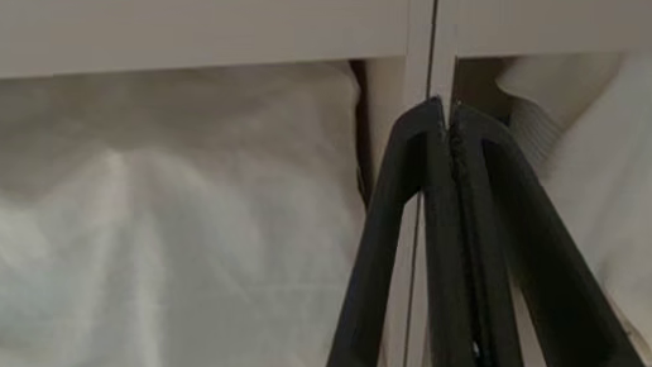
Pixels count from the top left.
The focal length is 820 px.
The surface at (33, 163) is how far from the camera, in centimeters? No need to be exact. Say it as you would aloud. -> seventy-four centimetres
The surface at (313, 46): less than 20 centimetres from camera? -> no
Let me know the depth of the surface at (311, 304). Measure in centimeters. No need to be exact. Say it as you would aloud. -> eighty-one centimetres
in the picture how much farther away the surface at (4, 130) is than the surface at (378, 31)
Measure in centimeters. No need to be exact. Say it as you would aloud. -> twenty-three centimetres
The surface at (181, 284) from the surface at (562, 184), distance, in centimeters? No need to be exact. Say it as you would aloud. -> thirty-seven centimetres
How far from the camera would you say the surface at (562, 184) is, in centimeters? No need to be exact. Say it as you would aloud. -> seventy-six centimetres
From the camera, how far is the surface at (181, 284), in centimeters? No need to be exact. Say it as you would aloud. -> seventy-seven centimetres
